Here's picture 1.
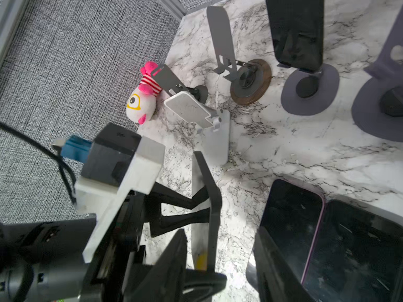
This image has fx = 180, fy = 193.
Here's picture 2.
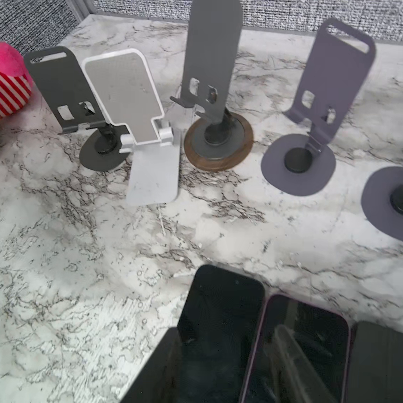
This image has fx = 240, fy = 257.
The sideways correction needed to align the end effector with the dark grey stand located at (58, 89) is 7.4 inches left.
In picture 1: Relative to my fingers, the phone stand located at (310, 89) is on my right.
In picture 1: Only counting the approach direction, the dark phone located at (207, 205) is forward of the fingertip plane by 2.0 inches.
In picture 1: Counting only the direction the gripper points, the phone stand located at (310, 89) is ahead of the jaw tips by 8.1 inches.
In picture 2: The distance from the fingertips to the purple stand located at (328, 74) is 8.4 inches.
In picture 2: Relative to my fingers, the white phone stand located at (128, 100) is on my left.
